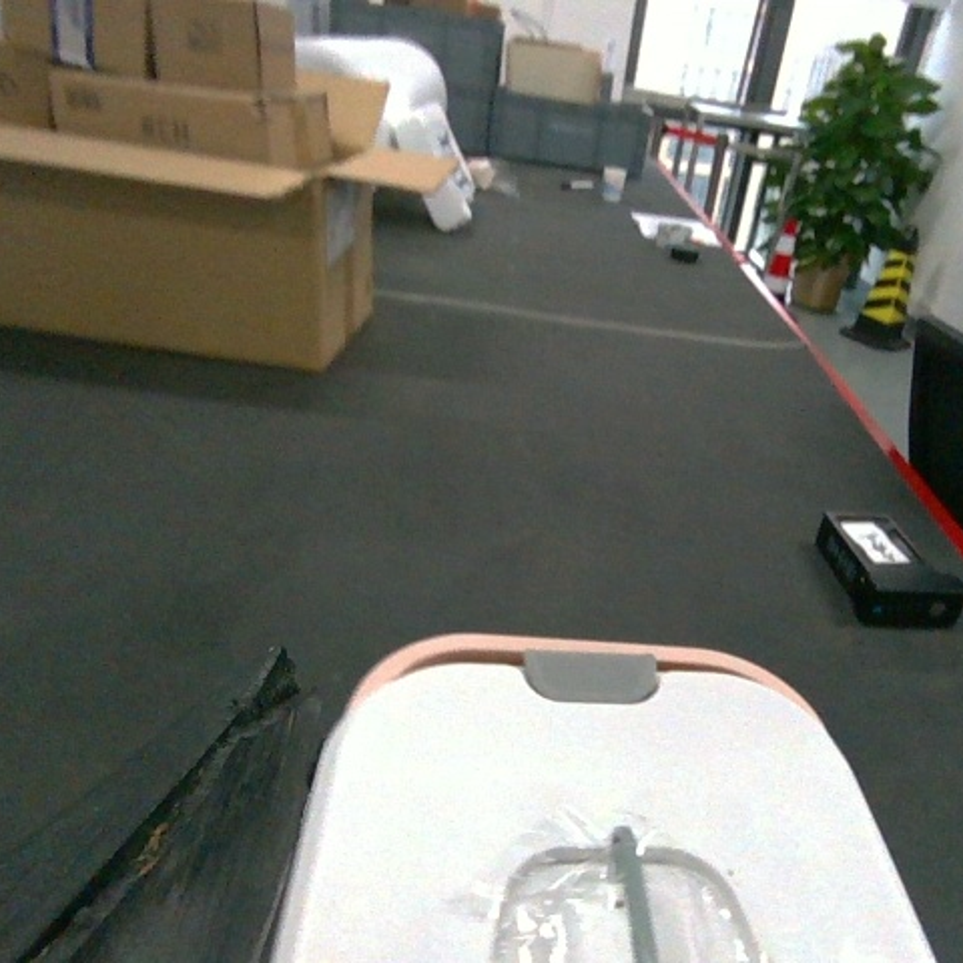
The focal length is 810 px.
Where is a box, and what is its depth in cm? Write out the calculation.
Pixel: (231, 45)
Endpoints: (155, 46), (293, 46)
Size in the image = 293 - 155 = 138 px
Real size ≈ 16.1 cm
Distance = focal length · real size / size in the image = 810 · 16.1 / 138 = 94.5 cm
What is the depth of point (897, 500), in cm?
96.9
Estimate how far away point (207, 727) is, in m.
0.081
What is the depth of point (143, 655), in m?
0.587
